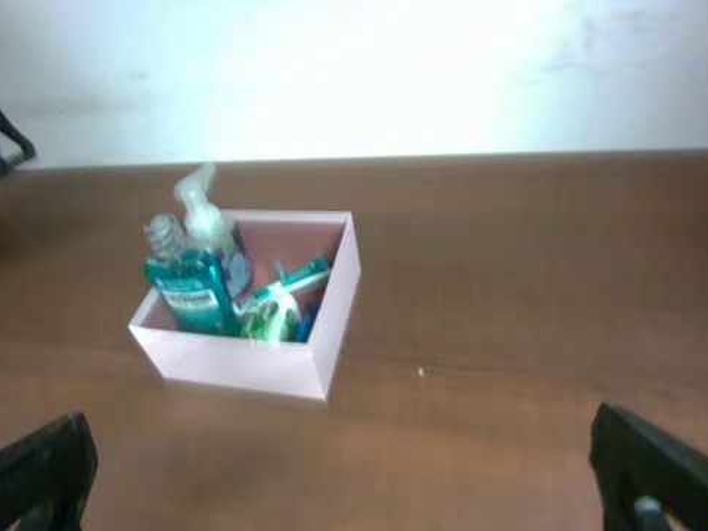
Prompt: The spot at [472, 462] — depth?
Response: Looking through the camera, the spot at [472, 462] is about 0.424 m away.

Prompt: Work out which of the spot at [73, 332] and the spot at [152, 418] is closer to the camera.
Response: Of the spot at [73, 332] and the spot at [152, 418], the one in front from the camera's view is the spot at [152, 418].

Prompt: Checking: how far is the spot at [550, 115] from my camera right now?
Response: From the lens, the spot at [550, 115] is about 0.715 m away.

Prompt: Which is at less depth: the spot at [654, 404] or the spot at [477, 235]?
Response: The spot at [654, 404] and the spot at [477, 235] differ in depth, and the closer of them is the spot at [654, 404].

Prompt: So is the spot at [471, 434] further from the camera than 0.35 m, would you say?
Response: Yes.

